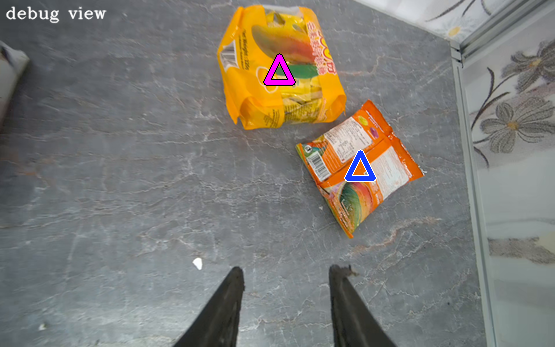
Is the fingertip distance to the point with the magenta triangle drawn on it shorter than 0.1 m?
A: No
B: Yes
A
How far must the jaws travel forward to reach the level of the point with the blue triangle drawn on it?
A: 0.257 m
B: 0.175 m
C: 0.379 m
B
